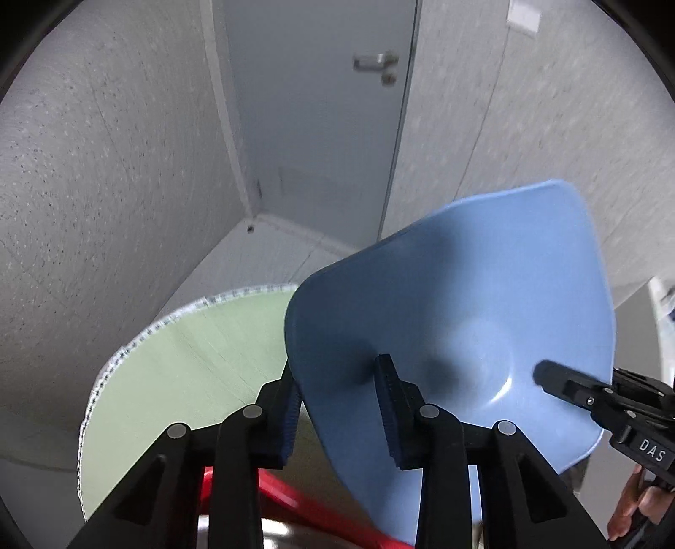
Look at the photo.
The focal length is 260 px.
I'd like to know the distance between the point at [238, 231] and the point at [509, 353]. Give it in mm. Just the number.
1516
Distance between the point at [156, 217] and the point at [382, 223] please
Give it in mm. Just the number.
960
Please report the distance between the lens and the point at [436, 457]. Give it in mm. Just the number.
57
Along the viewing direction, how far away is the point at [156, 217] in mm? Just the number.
875
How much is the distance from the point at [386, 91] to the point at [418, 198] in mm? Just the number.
382
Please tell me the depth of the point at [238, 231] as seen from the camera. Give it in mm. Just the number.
1439
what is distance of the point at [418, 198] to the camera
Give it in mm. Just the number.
825
